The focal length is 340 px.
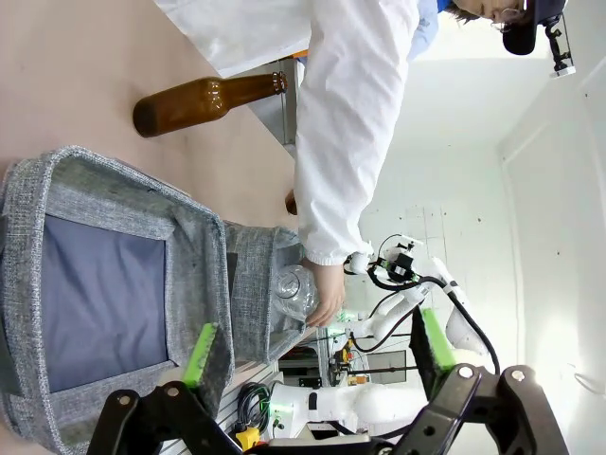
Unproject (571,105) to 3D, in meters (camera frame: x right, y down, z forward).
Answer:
(1.811, -0.857, 1.693)

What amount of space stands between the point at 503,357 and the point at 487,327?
1.389 feet

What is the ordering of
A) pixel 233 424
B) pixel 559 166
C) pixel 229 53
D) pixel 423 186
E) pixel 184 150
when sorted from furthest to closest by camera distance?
pixel 423 186 → pixel 559 166 → pixel 233 424 → pixel 229 53 → pixel 184 150

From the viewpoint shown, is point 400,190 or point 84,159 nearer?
point 84,159

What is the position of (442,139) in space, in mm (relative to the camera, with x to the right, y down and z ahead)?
(1396, -930, 3162)

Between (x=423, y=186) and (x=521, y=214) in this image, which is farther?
(x=423, y=186)

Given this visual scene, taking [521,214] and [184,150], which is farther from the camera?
[521,214]

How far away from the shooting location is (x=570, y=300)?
6.868 ft

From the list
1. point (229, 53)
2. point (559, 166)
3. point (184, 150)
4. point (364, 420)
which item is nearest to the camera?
point (184, 150)

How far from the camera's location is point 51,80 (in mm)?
242

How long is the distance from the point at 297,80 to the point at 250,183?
0.829 metres

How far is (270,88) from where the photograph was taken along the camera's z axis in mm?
352

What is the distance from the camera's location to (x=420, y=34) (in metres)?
1.009

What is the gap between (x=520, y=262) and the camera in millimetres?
3127

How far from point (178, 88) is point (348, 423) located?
1.004 meters

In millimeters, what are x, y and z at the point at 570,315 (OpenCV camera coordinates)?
(2131, 655, 2090)

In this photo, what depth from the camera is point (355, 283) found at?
358.0cm

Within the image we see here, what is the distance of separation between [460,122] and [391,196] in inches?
45.84

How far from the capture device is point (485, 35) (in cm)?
156.7

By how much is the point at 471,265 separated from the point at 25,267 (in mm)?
3760

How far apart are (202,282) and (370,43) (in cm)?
36.6

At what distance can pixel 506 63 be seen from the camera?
1806mm

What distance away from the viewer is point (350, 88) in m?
0.375
